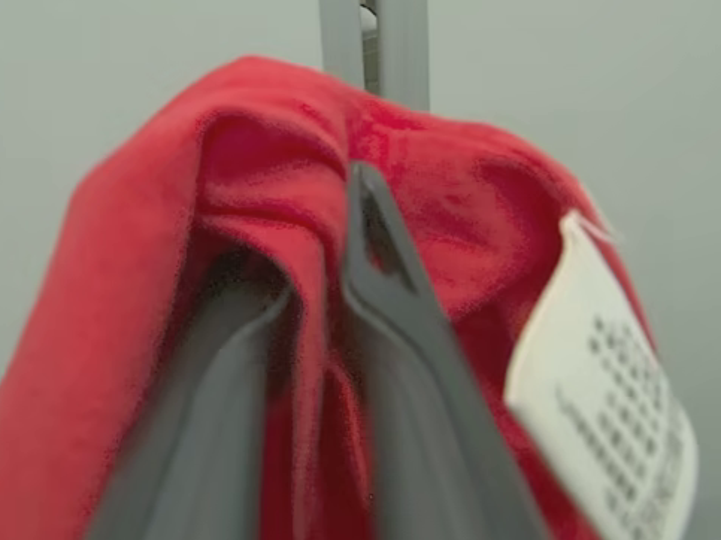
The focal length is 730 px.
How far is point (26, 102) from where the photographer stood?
423 millimetres

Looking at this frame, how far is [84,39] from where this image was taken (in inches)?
16.29

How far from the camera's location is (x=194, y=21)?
1.397 feet

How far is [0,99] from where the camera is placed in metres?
0.419

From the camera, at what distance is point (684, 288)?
601 mm

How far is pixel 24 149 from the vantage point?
43.6cm
